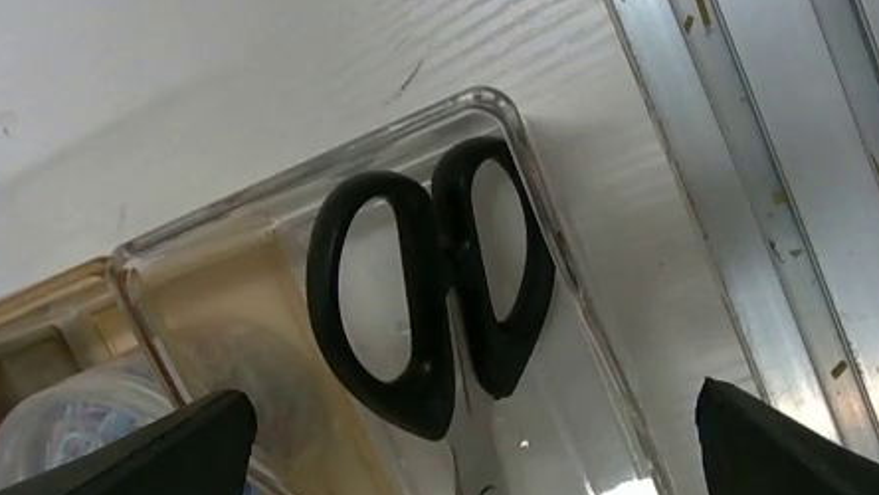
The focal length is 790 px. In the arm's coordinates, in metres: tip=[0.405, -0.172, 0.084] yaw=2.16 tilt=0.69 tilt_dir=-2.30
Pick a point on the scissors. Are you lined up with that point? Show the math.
Scissors: at (468, 355)
Where the gripper would land if lowered vertically: (514, 346)
Gap right in the picture ≈ -0.012 m
Gap up in the picture ≈ -0.002 m
Picture right, in the arm's axes = (cos(yaw), sin(yaw)) = (cos(2.16), sin(2.16)) = (-0.556, 0.831)
Picture up, in the arm's axes = (-sin(yaw), cos(yaw)) = (-0.831, -0.556)
Move = gap right × picture right + gap up × picture up = -0.012 × (-0.556, 0.831) + (-0.002) × (-0.831, -0.556) = (0.008, -0.009) m
Target = tip + move = (0.405, -0.172) + (0.008, -0.009) = (0.413, -0.181) m
Distance to move = √(0.008² + (-0.009)²) = 0.012 m
Lined up (within 0.02 m)? 0.012 < 0.02, so yes
